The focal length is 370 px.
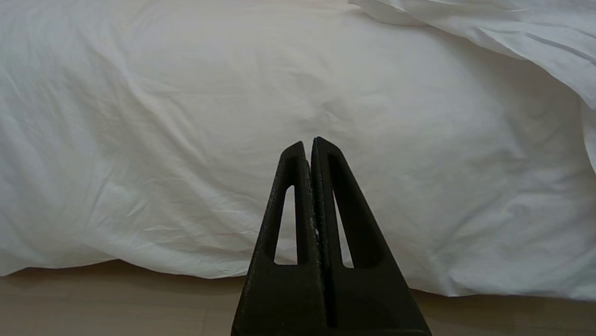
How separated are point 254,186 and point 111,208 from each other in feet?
0.818

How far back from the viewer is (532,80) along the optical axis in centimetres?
51.6

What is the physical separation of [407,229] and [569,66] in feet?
0.958

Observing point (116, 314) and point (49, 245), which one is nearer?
point (49, 245)

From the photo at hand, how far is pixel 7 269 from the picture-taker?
0.691 metres

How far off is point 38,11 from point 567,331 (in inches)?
45.92

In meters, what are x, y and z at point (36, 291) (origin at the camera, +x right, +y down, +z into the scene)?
(-0.591, 0.280, 0.795)

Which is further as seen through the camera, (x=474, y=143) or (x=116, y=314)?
(x=116, y=314)

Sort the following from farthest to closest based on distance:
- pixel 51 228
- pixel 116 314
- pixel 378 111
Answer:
pixel 116 314, pixel 51 228, pixel 378 111

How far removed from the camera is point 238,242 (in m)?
0.594

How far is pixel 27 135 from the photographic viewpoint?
1.801 feet

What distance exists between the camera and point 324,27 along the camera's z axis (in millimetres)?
558

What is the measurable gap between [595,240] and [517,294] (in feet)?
0.440

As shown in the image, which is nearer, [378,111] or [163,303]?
[378,111]

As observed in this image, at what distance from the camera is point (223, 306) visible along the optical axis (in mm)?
791

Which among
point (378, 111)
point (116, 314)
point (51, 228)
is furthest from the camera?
point (116, 314)

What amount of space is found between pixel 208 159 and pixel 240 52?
0.533 ft

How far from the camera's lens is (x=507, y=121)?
1.722 feet

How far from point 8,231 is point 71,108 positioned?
0.957 feet

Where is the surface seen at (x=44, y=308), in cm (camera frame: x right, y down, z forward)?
(-55.5, 30.8, 77.1)

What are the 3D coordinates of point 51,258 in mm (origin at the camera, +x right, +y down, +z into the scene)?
(-469, 173, 673)

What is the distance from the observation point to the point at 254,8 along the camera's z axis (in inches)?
22.83

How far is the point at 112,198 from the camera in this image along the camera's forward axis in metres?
0.586
